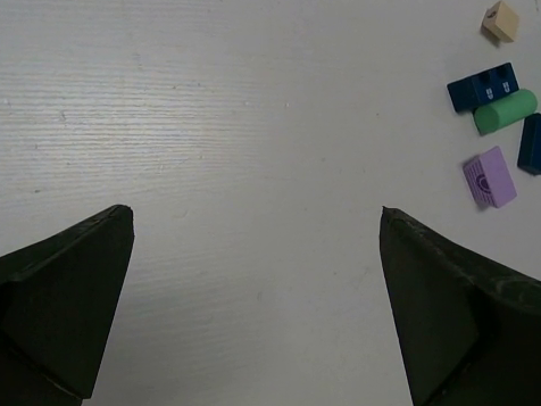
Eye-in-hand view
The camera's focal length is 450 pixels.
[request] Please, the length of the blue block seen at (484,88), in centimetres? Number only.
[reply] 6.7
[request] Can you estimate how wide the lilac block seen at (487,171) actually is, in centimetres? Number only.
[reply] 3.7
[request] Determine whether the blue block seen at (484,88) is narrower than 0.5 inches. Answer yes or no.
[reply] No.
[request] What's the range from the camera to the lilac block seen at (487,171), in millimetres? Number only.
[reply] 413
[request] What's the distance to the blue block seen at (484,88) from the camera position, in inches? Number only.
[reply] 16.3
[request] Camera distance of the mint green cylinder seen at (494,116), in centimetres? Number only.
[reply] 42.3
